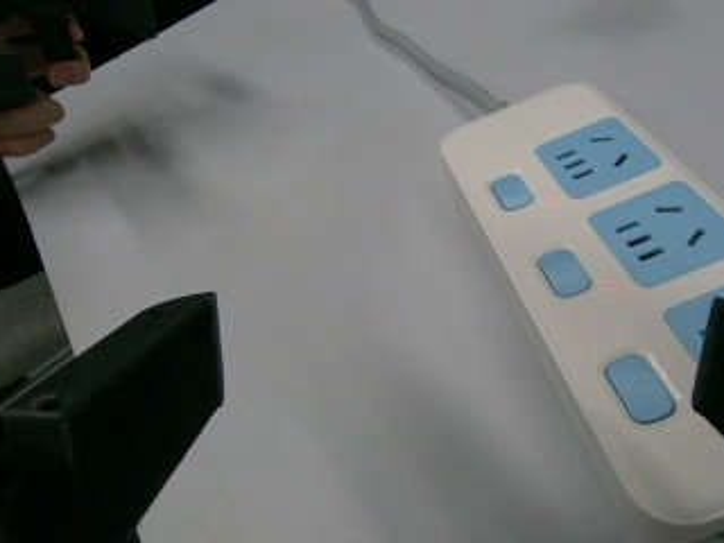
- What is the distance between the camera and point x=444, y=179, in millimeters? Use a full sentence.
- Point x=444, y=179 has a depth from the camera of 234 millimeters.
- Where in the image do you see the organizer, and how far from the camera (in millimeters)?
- I can't spot any organizer.
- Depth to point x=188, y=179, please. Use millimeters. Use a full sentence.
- In camera coordinates, point x=188, y=179 has a depth of 319 millimeters.
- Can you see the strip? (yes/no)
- Yes.
